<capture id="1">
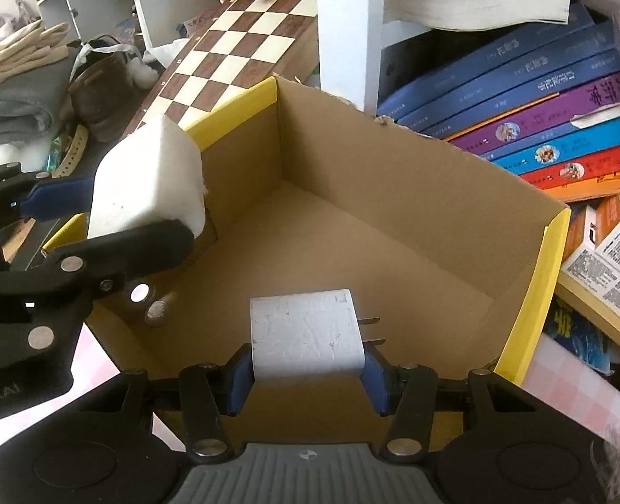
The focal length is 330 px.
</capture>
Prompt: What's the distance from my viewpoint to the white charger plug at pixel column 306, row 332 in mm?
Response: 134 mm

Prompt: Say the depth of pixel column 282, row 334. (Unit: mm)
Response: 133 mm

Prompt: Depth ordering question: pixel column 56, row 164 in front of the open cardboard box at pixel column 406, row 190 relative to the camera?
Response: no

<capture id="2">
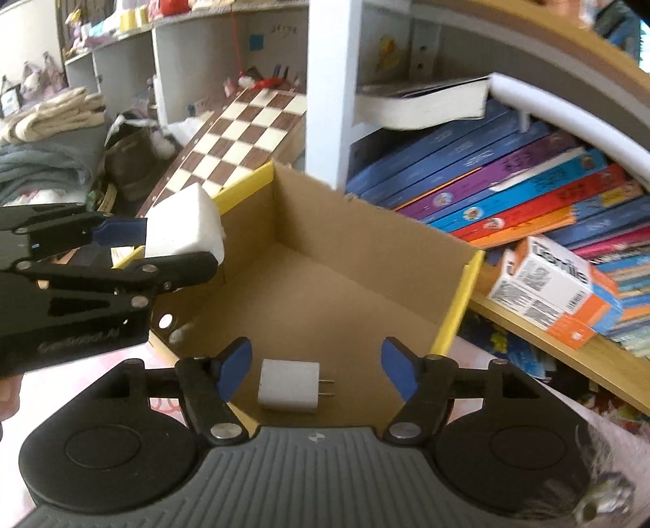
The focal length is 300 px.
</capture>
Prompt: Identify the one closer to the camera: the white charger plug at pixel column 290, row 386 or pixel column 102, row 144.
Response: the white charger plug at pixel column 290, row 386

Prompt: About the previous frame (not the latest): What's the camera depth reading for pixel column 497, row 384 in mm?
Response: 74 mm

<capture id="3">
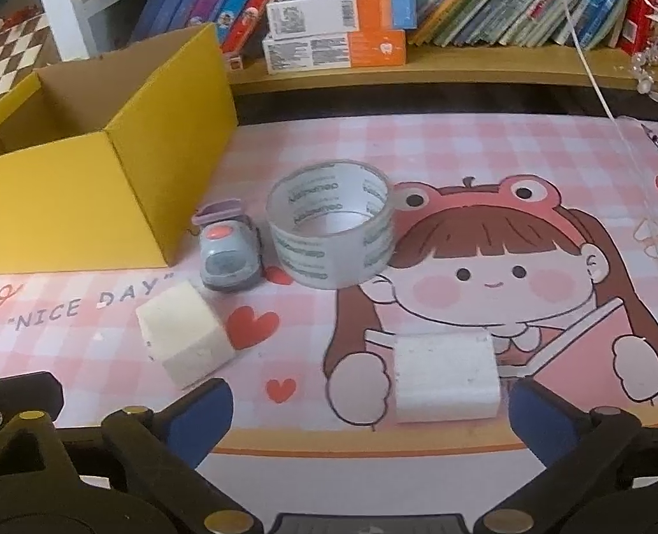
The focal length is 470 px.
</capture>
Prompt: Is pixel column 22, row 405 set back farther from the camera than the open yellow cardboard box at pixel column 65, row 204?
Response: no

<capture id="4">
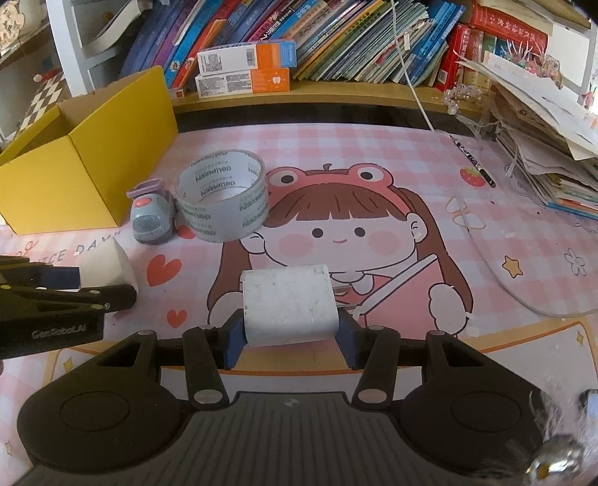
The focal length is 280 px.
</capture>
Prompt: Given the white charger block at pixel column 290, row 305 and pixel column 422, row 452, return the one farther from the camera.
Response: the white charger block at pixel column 290, row 305

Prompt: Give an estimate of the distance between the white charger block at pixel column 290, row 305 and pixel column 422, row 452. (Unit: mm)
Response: 100 mm

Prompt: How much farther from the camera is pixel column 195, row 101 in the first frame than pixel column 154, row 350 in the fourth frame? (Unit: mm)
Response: 189 mm

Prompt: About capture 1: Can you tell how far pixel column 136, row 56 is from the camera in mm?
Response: 326 mm

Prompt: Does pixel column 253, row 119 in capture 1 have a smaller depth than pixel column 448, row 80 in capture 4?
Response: yes

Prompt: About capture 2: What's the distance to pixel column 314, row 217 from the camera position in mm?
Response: 328 mm

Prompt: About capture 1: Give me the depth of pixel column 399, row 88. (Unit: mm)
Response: 283 mm

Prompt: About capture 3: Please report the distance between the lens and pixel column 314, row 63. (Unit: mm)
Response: 461 mm

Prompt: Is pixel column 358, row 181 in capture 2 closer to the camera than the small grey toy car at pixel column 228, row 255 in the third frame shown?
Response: no

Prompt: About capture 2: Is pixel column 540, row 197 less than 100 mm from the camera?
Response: no

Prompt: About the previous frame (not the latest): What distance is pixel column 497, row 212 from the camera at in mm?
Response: 333 mm

